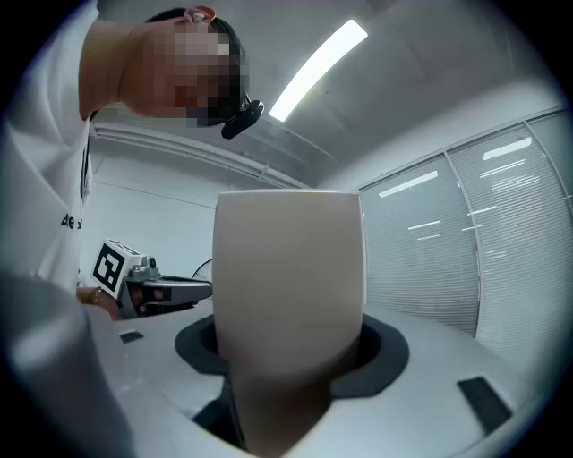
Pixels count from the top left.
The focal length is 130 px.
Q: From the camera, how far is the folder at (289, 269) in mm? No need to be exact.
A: About 65 millimeters.
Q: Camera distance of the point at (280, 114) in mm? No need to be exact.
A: About 1225 millimeters.
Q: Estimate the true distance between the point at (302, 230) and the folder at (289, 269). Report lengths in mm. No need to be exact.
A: About 20 millimeters.
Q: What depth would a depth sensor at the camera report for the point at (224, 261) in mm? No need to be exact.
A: About 64 millimeters.
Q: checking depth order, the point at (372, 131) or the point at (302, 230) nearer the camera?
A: The point at (302, 230).
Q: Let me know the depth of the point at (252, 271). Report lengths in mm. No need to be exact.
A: About 64 millimeters.
